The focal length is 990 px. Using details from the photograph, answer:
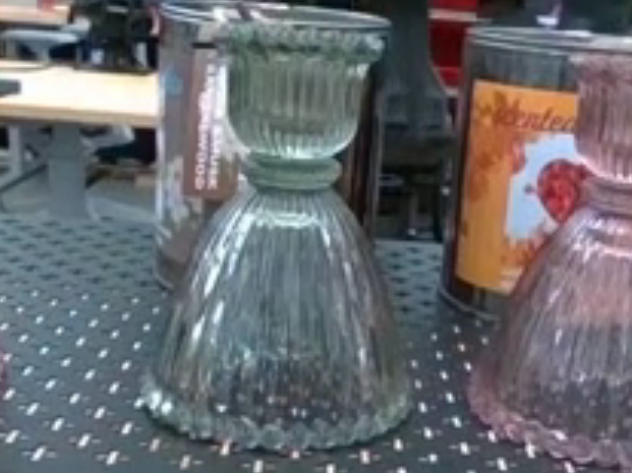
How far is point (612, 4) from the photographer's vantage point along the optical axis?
0.440 meters

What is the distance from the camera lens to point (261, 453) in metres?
0.220

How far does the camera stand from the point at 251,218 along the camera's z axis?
24.0cm

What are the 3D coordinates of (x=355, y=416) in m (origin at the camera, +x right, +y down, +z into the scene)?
(0.009, 0.041, 0.224)

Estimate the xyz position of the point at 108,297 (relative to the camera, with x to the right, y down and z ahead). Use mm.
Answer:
(-65, 20, 318)

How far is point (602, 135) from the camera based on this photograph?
9.10 inches

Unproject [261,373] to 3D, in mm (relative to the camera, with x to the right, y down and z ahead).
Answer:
(-13, 32, 231)

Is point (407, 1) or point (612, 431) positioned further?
point (407, 1)

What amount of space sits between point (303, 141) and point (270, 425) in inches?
2.61

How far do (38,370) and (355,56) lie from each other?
11.3 cm

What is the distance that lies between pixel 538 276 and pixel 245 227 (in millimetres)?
73

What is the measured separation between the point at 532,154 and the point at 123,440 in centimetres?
15.8

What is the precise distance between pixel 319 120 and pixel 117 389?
0.274 feet

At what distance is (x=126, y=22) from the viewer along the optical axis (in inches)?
101.31

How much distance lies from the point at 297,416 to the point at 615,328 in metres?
0.078

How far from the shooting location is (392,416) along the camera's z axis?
227 millimetres

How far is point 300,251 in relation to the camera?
235 mm

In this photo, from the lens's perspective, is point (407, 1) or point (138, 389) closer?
point (138, 389)

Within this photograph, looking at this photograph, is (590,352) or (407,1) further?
(407,1)

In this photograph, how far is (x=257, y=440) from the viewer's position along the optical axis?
22.5 cm

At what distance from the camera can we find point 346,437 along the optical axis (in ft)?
0.731
